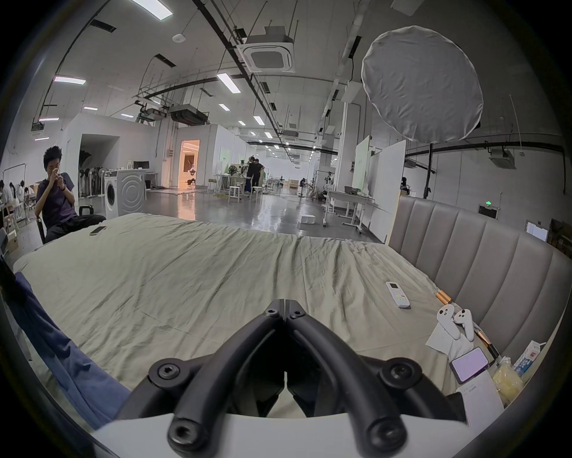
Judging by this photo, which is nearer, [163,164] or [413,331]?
[413,331]

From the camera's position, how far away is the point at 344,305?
0.435 meters

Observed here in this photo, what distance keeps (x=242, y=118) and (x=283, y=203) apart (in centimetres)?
484.3

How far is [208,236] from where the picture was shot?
803mm

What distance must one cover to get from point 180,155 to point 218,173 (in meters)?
2.040

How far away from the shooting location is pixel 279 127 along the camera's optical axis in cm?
703.1

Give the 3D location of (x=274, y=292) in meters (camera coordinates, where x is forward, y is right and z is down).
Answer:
(0.464, -0.033, 0.182)

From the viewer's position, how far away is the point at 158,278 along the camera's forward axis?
40.7 cm

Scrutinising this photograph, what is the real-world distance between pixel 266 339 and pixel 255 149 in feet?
25.422

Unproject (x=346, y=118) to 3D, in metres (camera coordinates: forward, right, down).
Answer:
(4.922, 2.136, -3.904)

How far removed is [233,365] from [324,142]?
25.377 feet

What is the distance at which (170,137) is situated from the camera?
217.78 inches

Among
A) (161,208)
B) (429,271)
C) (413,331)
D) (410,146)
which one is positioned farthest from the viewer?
(410,146)

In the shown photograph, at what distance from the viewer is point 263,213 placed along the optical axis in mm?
3875

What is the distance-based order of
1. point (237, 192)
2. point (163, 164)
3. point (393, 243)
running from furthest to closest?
point (163, 164) > point (237, 192) > point (393, 243)

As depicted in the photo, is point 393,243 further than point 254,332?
Yes

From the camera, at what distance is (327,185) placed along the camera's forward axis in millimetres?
6534

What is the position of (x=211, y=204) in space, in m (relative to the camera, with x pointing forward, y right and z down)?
(4.149, -1.961, -0.646)

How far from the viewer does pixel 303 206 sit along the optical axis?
5351mm

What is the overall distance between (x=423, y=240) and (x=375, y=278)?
1.205ft

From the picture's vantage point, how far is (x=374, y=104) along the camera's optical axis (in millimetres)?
881

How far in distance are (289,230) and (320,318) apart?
2.467 metres

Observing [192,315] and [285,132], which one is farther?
[285,132]
